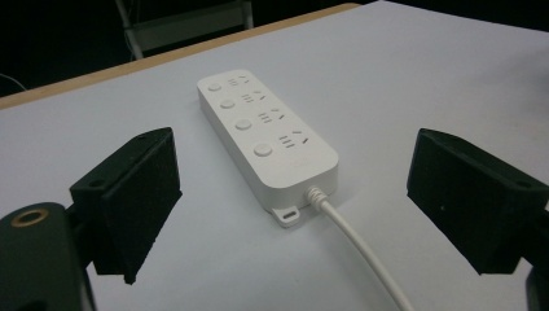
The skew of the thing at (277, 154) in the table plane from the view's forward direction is 25°.
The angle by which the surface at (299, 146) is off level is 0°.
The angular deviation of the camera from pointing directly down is 49°.
